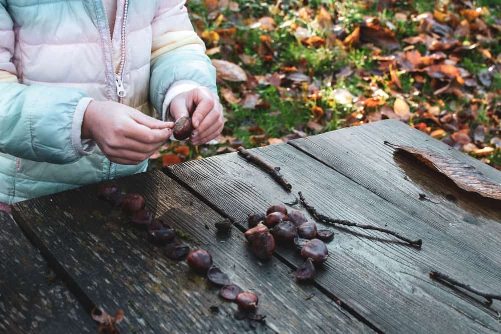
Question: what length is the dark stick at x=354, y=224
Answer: Maybe 18.0 cm.

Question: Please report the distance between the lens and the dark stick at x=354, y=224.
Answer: Depth: 116.6 cm.

